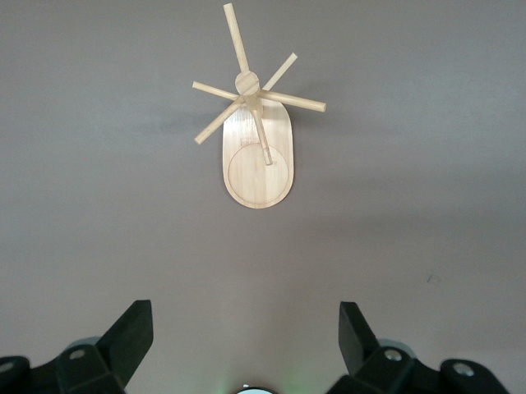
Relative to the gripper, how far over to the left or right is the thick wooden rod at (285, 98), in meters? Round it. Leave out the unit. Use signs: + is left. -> -0.03
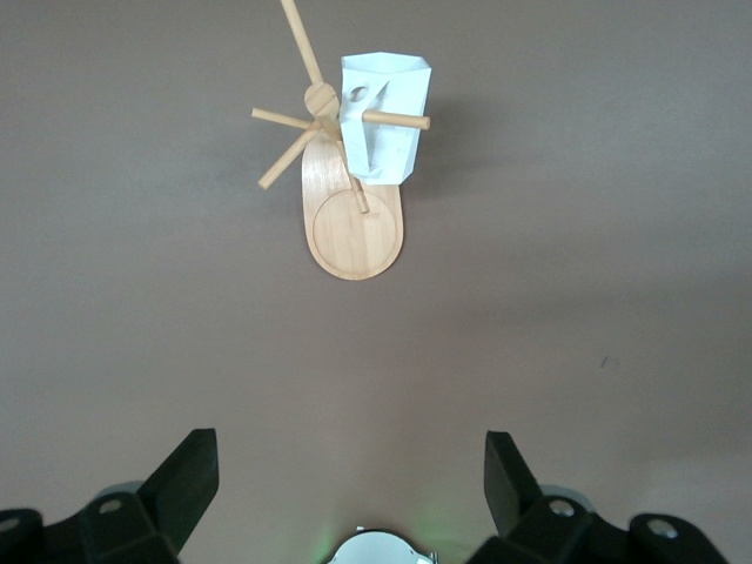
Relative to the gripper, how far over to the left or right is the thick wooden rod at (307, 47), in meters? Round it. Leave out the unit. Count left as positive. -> 0.05
